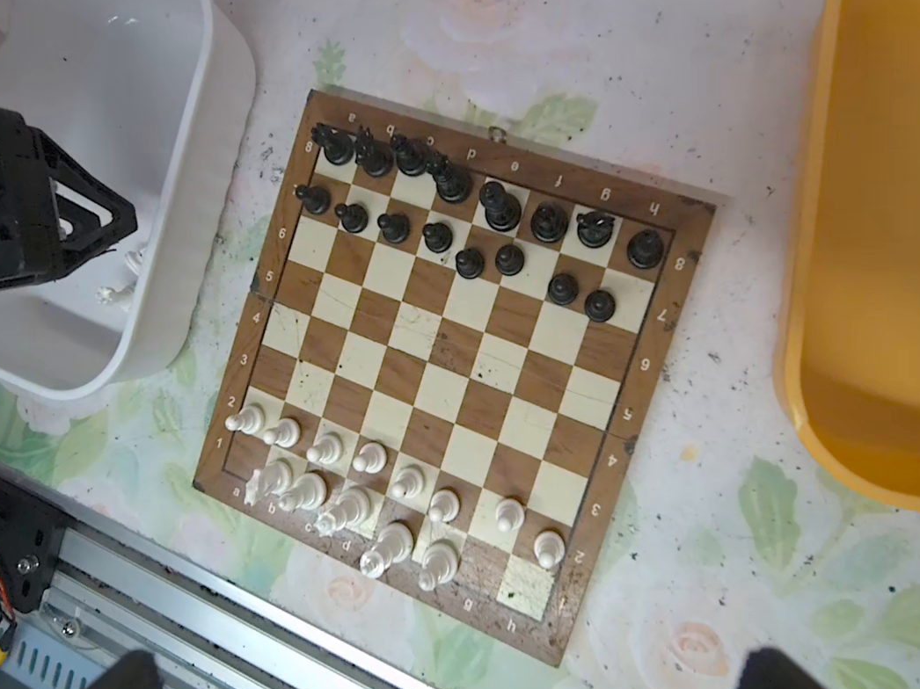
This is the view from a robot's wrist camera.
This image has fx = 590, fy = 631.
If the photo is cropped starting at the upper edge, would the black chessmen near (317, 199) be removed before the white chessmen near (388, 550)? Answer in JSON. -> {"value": "yes"}
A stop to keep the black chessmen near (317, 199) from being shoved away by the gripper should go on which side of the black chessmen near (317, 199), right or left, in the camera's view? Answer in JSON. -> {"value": "left"}
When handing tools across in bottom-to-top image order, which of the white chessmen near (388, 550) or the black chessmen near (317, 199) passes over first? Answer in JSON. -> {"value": "the white chessmen"}
